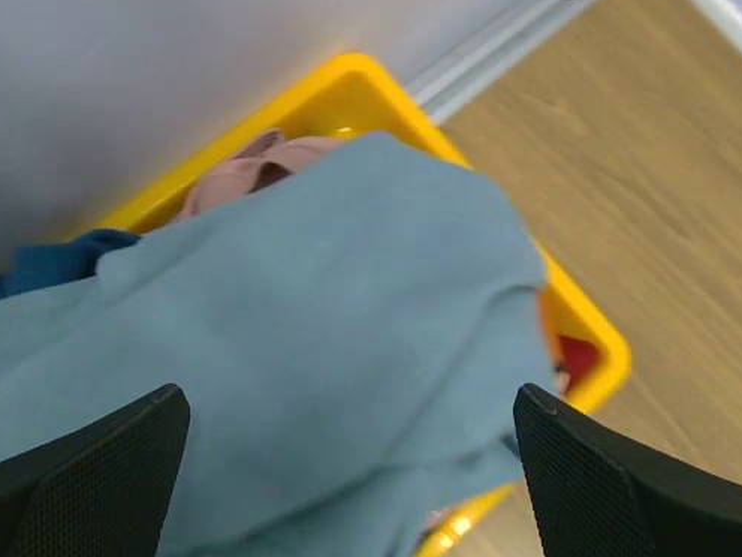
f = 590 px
1. Direction in the image for moving the cloth @ (44, 265) to the yellow bin @ (349, 98)? Answer up or down. Return JSON.
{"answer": "up"}
2. Which is it for the cloth @ (44, 265) to reach the yellow bin @ (349, 98): farther from the camera, or closer to it? Return JSON.
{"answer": "farther"}
3. Should the cloth @ (44, 265) go left or right, in this view, to end up in line with the gripper? Return JSON.
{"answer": "right"}
4. The cloth @ (44, 265) is the destination. Which way should the yellow bin @ (349, 98) be pushed: left or right? Return JSON.
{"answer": "left"}
